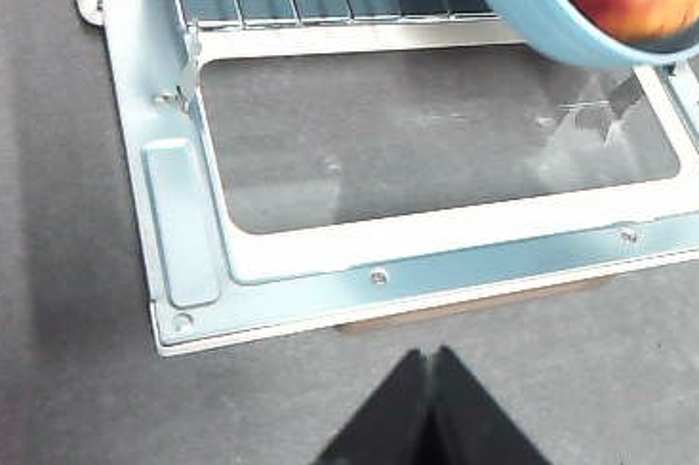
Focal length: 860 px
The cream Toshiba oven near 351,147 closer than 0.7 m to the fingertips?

Yes

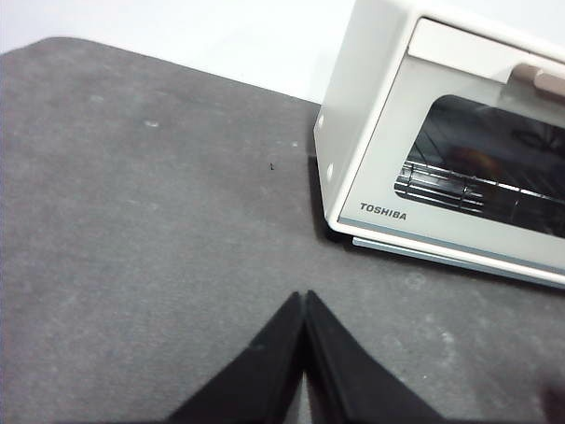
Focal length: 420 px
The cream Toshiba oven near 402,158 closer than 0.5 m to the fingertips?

Yes

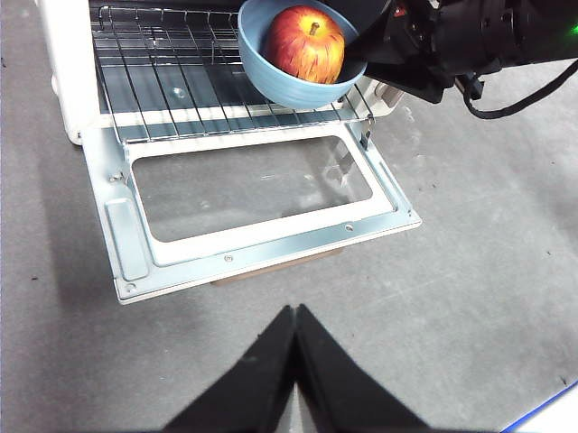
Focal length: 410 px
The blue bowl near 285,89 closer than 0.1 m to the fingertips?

No

